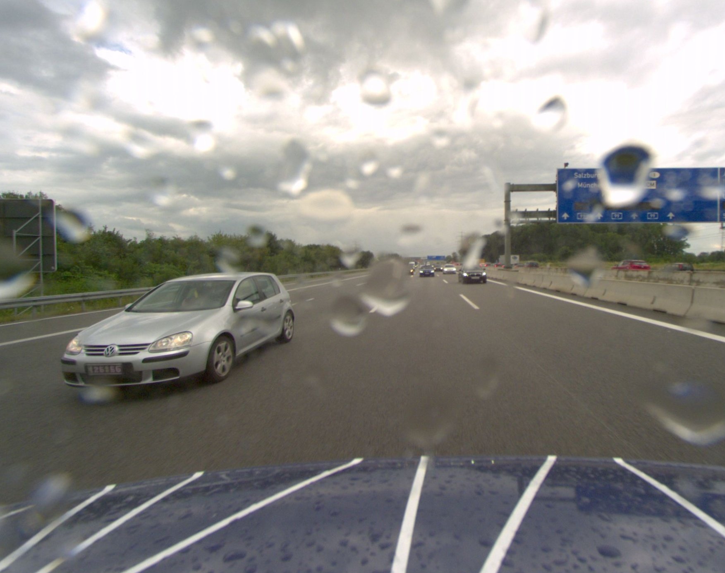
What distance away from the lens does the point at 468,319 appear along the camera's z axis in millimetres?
10603

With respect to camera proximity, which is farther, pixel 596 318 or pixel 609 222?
pixel 609 222

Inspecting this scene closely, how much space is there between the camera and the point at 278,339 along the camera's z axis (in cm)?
763

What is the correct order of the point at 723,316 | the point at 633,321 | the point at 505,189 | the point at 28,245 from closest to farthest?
the point at 723,316 → the point at 633,321 → the point at 28,245 → the point at 505,189

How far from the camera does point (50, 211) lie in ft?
58.8

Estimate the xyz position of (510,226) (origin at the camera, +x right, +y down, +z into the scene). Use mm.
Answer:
(16009, -6415, 37979)

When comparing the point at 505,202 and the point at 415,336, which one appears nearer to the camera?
the point at 415,336

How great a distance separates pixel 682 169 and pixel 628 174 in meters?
5.41

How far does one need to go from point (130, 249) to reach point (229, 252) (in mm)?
15803

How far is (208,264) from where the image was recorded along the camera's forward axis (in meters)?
51.8

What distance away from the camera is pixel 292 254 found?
273 ft

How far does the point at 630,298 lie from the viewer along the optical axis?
429 inches

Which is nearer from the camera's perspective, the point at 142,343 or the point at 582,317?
the point at 142,343

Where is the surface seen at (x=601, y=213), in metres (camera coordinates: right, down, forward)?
(24.43, -7.41, 34.65)

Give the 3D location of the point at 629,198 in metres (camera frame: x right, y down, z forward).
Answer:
(27.27, -8.92, 34.03)

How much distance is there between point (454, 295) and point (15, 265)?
18891mm

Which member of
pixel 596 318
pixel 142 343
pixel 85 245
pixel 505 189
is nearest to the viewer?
pixel 142 343

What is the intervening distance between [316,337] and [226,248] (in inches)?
2055

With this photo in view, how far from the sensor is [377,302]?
17.1 meters

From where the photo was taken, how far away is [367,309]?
567 inches

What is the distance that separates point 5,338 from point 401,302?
38.9ft

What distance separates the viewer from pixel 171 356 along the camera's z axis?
5.15 metres

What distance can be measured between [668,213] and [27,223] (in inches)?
1874
